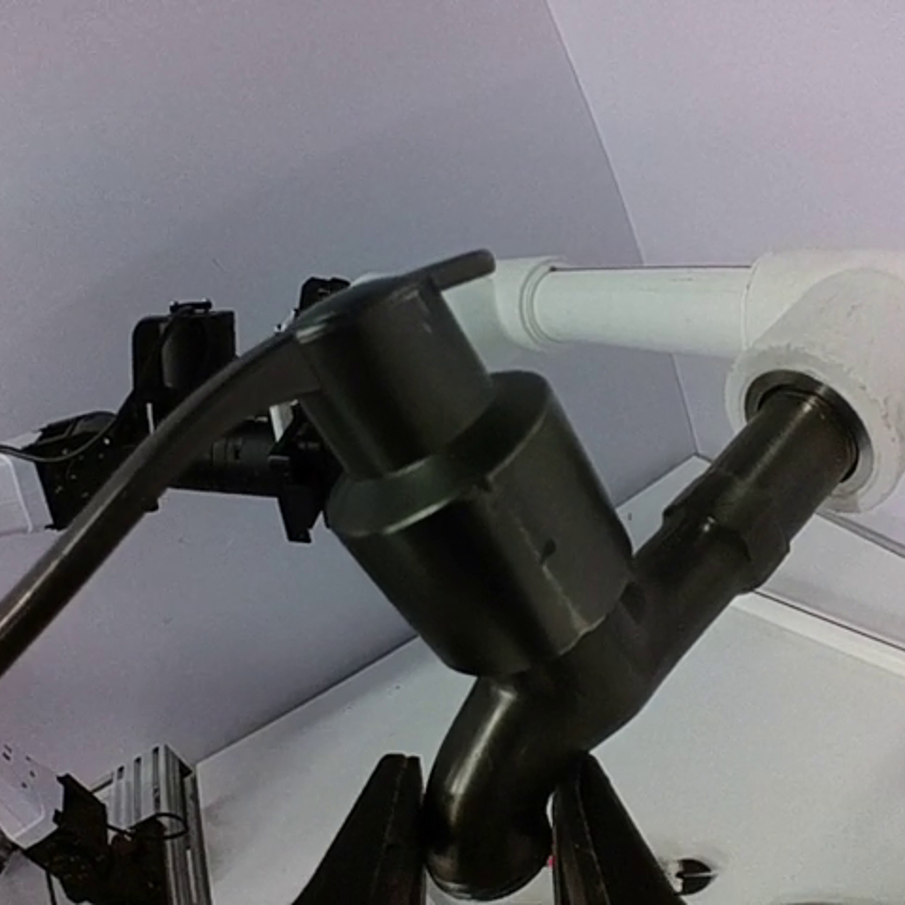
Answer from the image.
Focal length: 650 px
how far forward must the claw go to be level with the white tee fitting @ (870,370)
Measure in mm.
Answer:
30 mm
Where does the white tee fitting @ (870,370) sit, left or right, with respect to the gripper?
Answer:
Right
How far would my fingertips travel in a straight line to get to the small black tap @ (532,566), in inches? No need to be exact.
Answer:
2 in
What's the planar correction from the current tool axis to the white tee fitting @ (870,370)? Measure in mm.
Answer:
62 mm right and 58 mm up
